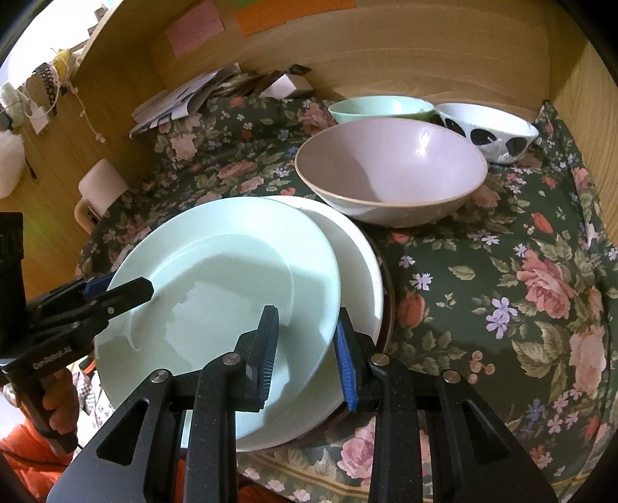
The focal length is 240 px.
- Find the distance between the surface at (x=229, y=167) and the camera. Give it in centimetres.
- Around 34.6 centimetres.
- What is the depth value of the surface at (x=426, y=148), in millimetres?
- 195 millimetres, roughly.
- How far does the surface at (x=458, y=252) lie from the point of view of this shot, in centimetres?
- The depth is 14.9 centimetres.
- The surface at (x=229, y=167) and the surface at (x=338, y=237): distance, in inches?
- Roughly 10.5 inches in a straight line.
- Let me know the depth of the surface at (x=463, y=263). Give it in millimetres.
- 141 millimetres or so.
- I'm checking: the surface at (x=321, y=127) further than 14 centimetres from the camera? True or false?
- True.
